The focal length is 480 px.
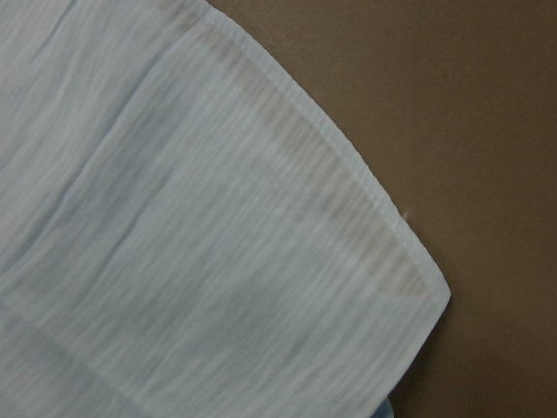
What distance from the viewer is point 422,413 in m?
0.161

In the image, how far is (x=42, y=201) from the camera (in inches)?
8.28

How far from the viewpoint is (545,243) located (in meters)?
0.163

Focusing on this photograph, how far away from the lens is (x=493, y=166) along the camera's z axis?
173mm

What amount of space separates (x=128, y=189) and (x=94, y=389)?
80 millimetres

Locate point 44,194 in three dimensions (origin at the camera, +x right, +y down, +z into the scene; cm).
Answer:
(-10.2, -0.6, 21.1)

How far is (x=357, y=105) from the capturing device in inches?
7.48

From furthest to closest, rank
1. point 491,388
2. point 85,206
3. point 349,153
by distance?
point 85,206
point 349,153
point 491,388

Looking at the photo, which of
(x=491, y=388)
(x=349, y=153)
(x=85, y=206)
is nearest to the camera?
(x=491, y=388)

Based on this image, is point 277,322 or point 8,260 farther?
point 8,260

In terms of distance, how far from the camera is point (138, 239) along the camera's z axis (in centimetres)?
19.6

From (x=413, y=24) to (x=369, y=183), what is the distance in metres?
0.068

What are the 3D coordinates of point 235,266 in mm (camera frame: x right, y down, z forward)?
(-17, 22, 185)

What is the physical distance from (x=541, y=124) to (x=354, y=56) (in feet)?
0.245

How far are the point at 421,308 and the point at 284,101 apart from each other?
96mm

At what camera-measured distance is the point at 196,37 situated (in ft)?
0.691

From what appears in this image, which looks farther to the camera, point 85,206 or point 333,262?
point 85,206

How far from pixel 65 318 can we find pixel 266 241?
0.088 meters

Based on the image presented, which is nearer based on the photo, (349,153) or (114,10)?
(349,153)

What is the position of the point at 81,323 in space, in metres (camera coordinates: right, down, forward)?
(-0.079, 0.046, 0.194)

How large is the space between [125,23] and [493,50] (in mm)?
158

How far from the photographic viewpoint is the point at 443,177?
176 millimetres

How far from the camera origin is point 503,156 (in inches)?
6.80
